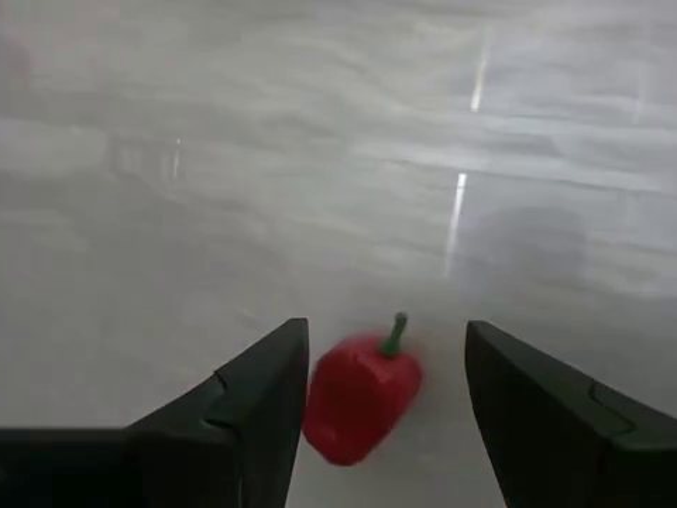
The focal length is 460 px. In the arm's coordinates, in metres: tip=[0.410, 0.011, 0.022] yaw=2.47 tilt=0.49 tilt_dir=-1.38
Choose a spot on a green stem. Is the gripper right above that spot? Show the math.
Green stem: at (391, 347)
Spot straight below the gripper: (419, 314)
Error right in the image: about -0.005 m
Error up in the image: about -0.007 m
Image right, in the arm's axes = (cos(yaw), sin(yaw)) = (cos(2.47), sin(2.47)) = (-0.783, 0.622)
Image up, in the arm's axes = (-sin(yaw), cos(yaw)) = (-0.622, -0.783)
Move = error right * image right + error up * image up = -0.005 * (-0.783, 0.622) + (-0.007) * (-0.622, -0.783) = (0.008, 0.002) m
Goal = tip + move = (0.410, 0.011) + (0.008, 0.002) = (0.418, 0.013) m
Length of the move = sqrt(0.008^2 + 0.002^2) = 0.008 m
Lined up (within 0.02 m)? 0.008 < 0.02, so yes
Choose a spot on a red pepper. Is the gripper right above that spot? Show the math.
Red pepper: at (366, 381)
Spot straight below the gripper: (419, 314)
Error right in the image: about -0.009 m
Error up in the image: about -0.013 m
Image right, in the arm's axes = (cos(yaw), sin(yaw)) = (cos(2.47), sin(2.47)) = (-0.783, 0.622)
Image up, in the arm's axes = (-sin(yaw), cos(yaw)) = (-0.622, -0.783)
Move = error right * image right + error up * image up = -0.009 * (-0.783, 0.622) + (-0.013) * (-0.622, -0.783) = (0.015, 0.005) m
Goal = tip + move = (0.410, 0.011) + (0.015, 0.005) = (0.425, 0.016) m
Length of the move = sqrt(0.015^2 + 0.005^2) = 0.016 m
Lined up (within 0.02 m)? 0.016 < 0.02, so yes
